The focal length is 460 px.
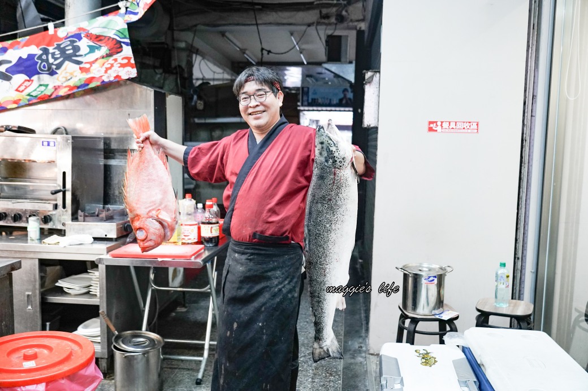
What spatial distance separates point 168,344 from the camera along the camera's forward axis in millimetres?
4266

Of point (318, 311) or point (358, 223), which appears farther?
point (358, 223)

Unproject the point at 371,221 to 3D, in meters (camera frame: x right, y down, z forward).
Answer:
(0.94, 0.31, 5.58)

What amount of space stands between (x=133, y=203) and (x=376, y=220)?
2.31 meters

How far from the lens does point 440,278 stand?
3.07 metres

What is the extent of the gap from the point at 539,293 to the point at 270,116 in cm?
269

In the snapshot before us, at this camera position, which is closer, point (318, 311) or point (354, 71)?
point (318, 311)

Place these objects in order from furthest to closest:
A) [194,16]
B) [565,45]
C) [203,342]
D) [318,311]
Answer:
[194,16] > [203,342] > [565,45] > [318,311]

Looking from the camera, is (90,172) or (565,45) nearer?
(565,45)

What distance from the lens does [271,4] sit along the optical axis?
7004mm

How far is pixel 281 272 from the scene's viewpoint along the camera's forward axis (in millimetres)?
2305

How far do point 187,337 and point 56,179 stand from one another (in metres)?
1.90

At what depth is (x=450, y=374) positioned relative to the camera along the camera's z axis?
1970 mm

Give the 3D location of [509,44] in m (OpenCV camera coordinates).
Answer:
(1.63, -1.15, 3.51)

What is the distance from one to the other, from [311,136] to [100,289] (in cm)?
229

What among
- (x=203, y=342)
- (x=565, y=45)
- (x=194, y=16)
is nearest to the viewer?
(x=565, y=45)

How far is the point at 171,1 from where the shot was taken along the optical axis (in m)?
6.57

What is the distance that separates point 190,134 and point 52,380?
840 cm

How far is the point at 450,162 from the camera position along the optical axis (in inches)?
144

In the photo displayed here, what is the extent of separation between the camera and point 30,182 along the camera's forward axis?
4.22m

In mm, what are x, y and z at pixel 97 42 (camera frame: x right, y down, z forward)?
(-1763, -1375, 4156)

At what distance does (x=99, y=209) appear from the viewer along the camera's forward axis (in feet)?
13.6

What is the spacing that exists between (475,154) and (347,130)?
568 cm
